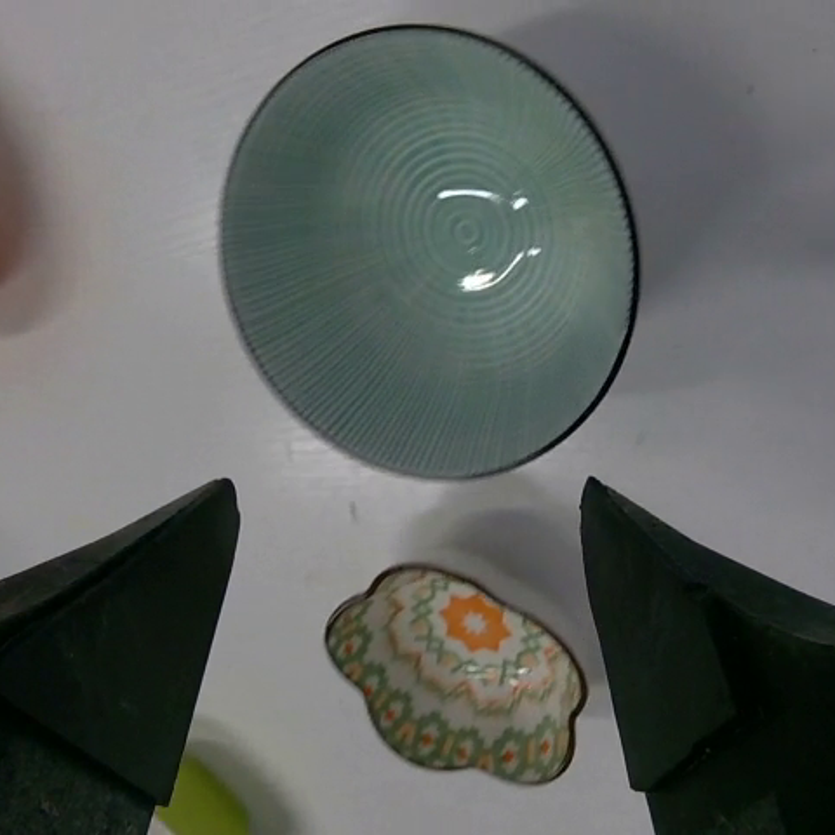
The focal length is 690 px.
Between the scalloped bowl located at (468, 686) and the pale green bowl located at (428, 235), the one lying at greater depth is the scalloped bowl.
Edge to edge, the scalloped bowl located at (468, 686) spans 9.9 cm.
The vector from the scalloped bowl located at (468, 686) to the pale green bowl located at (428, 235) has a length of 17.7 cm.
